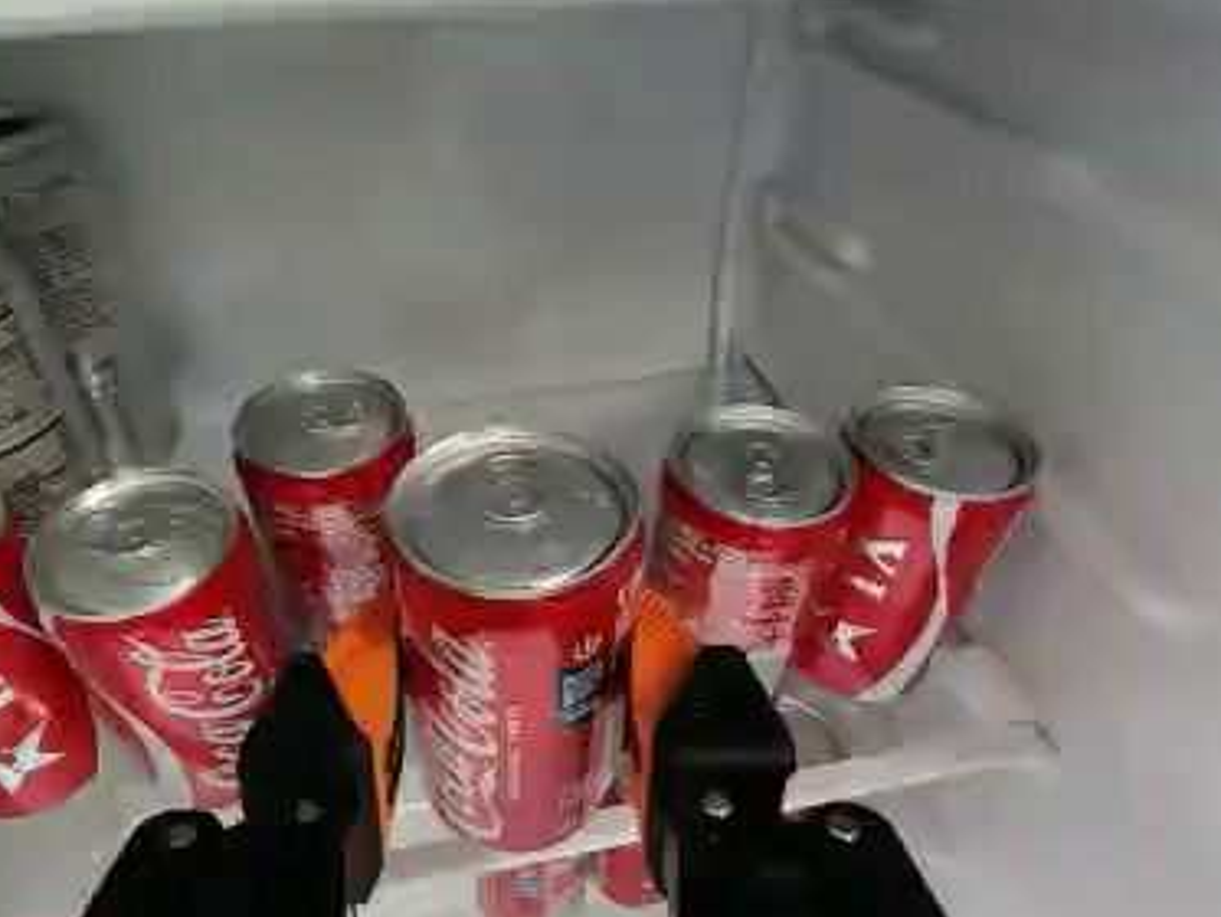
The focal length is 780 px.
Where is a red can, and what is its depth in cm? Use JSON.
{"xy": [492, 748], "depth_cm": 17.7}
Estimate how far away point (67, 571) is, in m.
0.197
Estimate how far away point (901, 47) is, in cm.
29.0
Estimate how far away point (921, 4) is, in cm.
27.7
